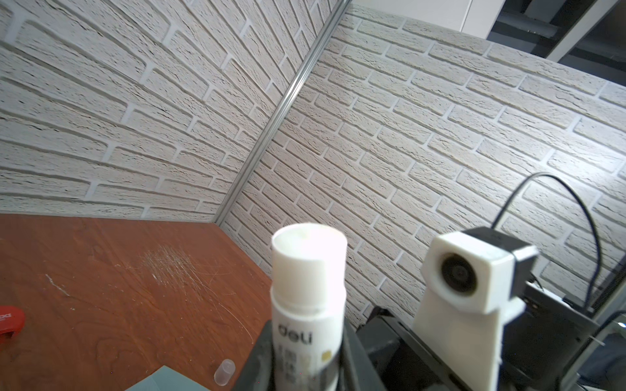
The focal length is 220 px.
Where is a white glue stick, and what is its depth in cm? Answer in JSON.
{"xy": [309, 246], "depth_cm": 6.5}
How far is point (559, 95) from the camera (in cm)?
57.2
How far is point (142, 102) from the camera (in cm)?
50.0
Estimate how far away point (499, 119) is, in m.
0.611
